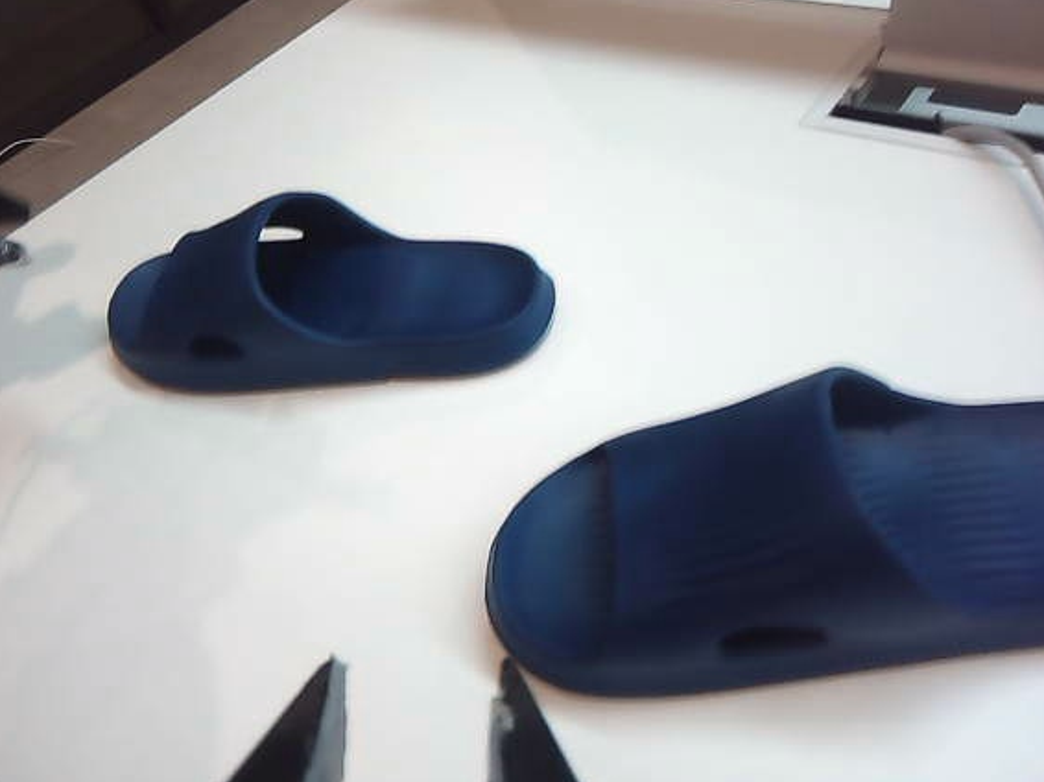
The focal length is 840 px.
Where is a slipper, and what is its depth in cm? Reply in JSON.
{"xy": [834, 522], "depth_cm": 26.8}
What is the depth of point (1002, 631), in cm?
28.9
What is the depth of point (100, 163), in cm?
244.0
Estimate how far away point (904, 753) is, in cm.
28.5
